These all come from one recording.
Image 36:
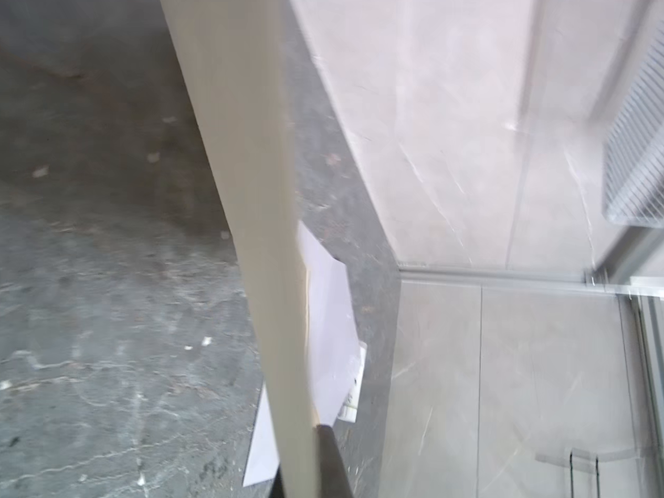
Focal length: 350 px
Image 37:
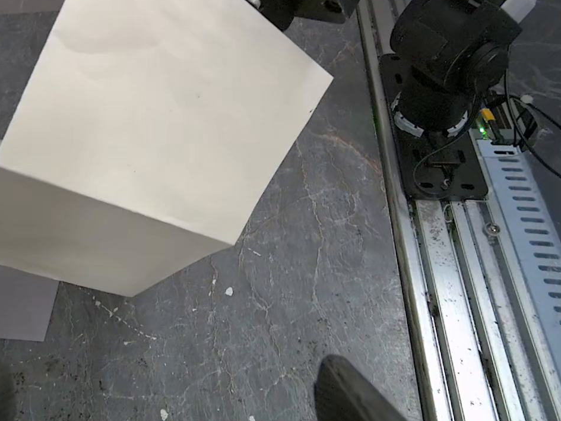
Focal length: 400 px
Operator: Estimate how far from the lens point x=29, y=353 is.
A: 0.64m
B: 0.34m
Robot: B: 0.34m
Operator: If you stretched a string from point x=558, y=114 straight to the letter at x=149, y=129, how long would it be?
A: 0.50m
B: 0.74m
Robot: A: 0.50m
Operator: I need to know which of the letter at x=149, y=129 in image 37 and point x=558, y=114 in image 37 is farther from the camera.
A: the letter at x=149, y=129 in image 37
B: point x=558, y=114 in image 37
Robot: B: point x=558, y=114 in image 37
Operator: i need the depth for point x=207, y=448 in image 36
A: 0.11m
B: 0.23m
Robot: B: 0.23m
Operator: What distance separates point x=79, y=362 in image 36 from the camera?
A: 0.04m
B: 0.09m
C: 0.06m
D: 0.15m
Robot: D: 0.15m
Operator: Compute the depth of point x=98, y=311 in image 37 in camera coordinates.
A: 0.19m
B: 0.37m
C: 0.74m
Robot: B: 0.37m
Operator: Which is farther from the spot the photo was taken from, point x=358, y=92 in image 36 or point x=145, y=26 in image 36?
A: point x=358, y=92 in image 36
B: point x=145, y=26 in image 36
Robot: A: point x=358, y=92 in image 36
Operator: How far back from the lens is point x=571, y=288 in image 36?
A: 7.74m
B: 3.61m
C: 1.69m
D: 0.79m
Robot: D: 0.79m
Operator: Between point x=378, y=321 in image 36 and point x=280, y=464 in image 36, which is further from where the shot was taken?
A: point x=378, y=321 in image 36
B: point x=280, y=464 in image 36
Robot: A: point x=378, y=321 in image 36
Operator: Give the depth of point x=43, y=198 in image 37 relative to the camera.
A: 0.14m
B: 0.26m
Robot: A: 0.14m
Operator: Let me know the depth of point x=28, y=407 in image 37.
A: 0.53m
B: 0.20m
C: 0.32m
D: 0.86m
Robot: C: 0.32m
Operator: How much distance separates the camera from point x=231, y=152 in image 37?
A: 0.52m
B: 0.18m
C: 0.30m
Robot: B: 0.18m
